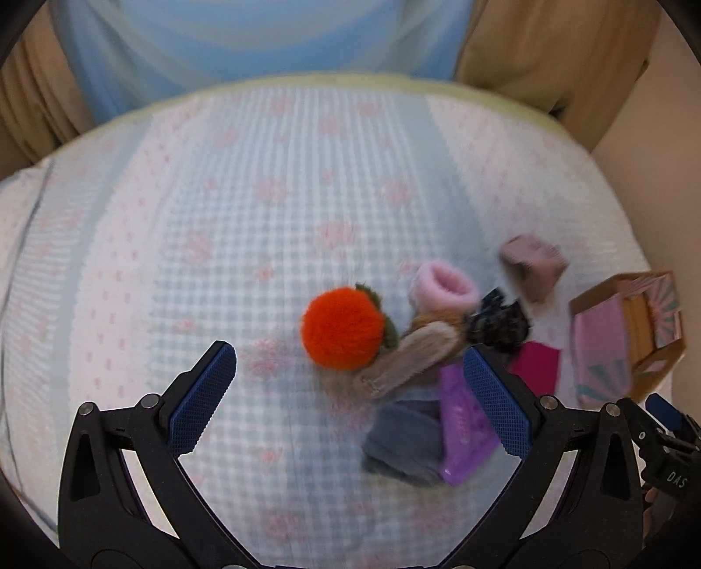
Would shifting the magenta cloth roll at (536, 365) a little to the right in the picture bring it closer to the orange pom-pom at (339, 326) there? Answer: no
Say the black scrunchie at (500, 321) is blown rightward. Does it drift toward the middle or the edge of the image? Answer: the edge
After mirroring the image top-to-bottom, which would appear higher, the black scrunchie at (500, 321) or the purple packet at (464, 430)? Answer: the purple packet
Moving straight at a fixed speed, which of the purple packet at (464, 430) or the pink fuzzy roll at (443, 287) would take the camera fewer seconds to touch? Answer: the purple packet
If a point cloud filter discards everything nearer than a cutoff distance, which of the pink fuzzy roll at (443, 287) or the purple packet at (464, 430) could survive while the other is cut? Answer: the pink fuzzy roll
